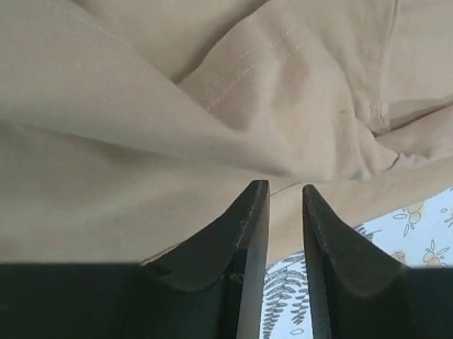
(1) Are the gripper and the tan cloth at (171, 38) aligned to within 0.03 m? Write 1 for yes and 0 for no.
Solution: 0
